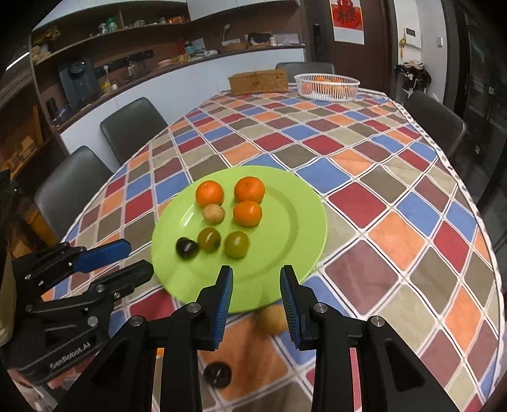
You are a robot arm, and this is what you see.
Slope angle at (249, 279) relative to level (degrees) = 23°
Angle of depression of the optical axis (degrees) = 44°
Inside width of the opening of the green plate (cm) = 19.1 cm
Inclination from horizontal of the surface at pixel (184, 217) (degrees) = 21°
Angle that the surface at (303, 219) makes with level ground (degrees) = 16°
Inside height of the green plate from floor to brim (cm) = 1.5 cm
